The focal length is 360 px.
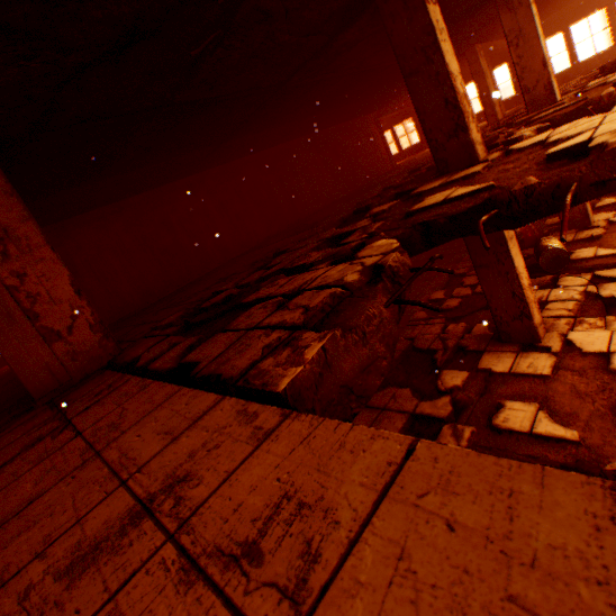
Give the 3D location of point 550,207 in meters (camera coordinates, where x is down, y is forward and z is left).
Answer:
(-0.79, 2.78, -1.89)

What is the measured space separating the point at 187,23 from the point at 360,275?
3.10 m

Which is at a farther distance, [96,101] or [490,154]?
[490,154]

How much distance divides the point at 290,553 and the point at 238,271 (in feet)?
20.6

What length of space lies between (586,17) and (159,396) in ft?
65.9

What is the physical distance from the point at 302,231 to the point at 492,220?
579 cm

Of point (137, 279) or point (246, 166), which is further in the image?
point (246, 166)

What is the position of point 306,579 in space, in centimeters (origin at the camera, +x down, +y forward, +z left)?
(57, 78, 0)

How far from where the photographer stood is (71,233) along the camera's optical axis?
840cm

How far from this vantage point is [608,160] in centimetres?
262

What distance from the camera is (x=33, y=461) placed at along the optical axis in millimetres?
2299

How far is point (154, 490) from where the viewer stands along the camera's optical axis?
1.35 metres

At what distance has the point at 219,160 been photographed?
1010cm

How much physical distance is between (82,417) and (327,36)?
19.9 feet

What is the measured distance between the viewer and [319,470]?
3.43 ft

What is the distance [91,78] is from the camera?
3.58 metres

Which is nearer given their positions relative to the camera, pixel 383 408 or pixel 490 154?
pixel 490 154

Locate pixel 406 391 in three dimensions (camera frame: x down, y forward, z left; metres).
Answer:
(1.41, 6.15, -1.66)

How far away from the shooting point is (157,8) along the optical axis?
3034 millimetres

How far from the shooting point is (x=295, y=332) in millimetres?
2201

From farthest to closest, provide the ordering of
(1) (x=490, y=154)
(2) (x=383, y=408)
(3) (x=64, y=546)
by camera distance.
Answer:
(2) (x=383, y=408)
(1) (x=490, y=154)
(3) (x=64, y=546)

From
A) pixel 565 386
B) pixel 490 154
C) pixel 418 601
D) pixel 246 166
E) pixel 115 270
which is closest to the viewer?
pixel 418 601

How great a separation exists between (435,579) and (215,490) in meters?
0.75
